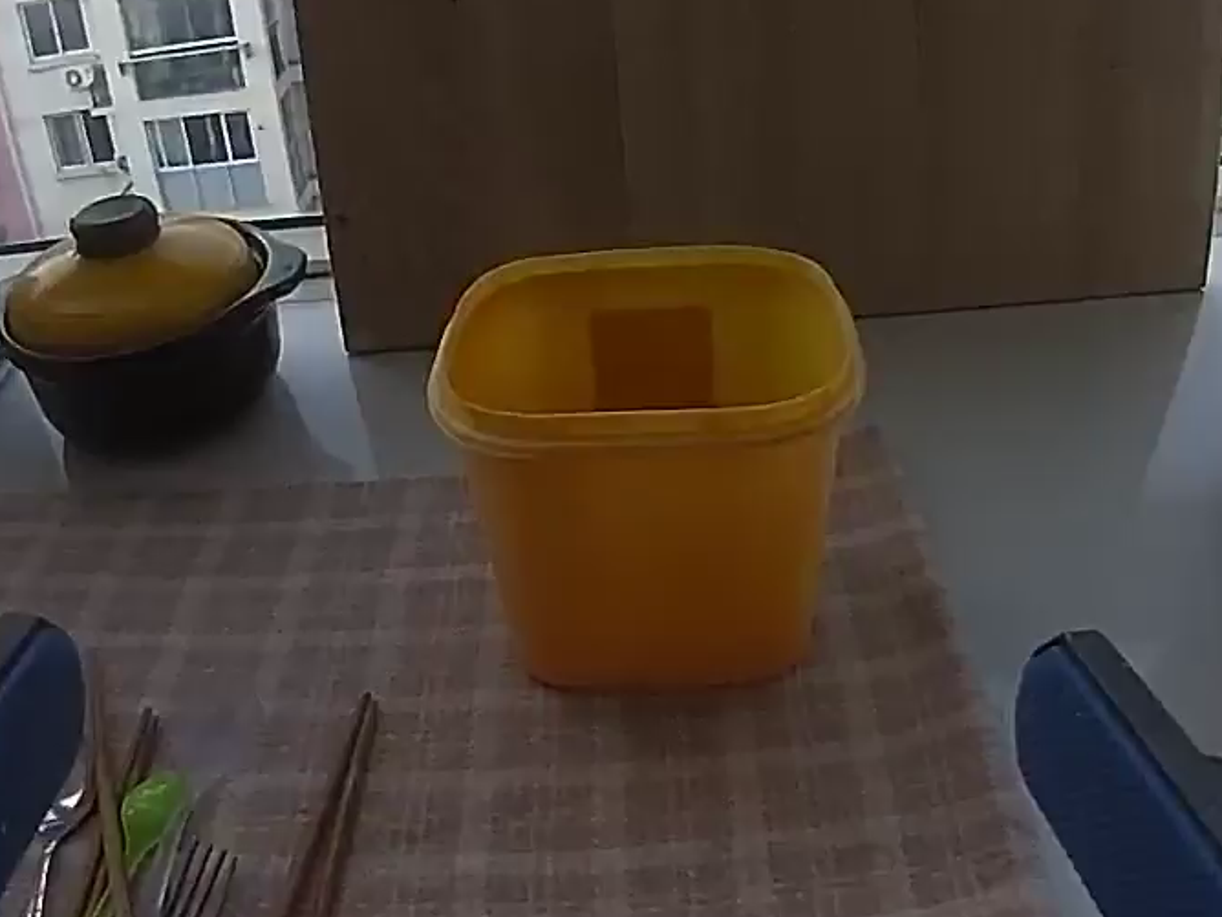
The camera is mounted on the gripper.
Which side of the yellow-lidded pot seen at column 141, row 275 do I nudge, left or right, so it ends up closer to the middle of the image? Format: JSON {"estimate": "left"}
After a pan to centre the yellow-lidded pot seen at column 141, row 275 that goes twice as far as needed, on which side of centre does the yellow-lidded pot seen at column 141, row 275 end up, left or right? Format: JSON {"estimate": "right"}
